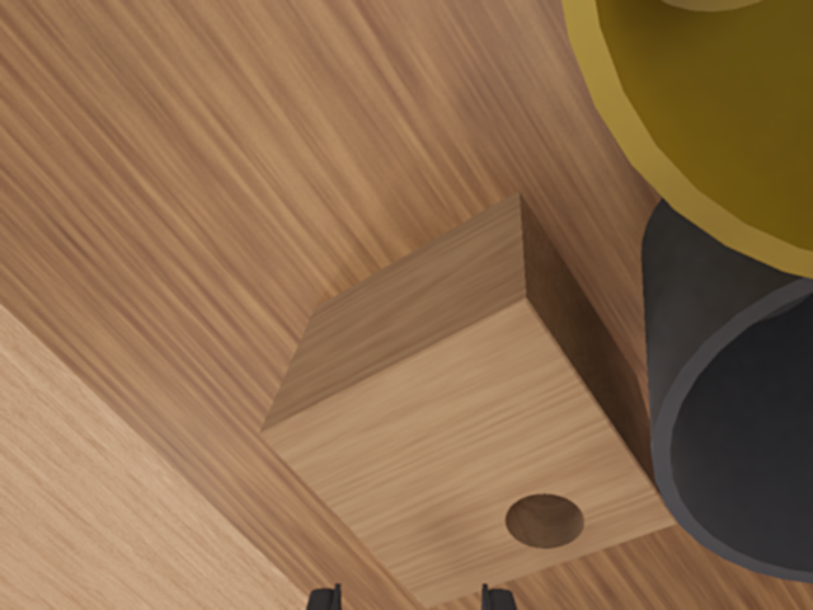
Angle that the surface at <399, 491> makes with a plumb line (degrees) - 90 deg
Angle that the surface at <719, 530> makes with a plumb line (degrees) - 9 deg
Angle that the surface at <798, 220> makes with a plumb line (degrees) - 7 deg
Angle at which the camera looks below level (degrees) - 59 deg
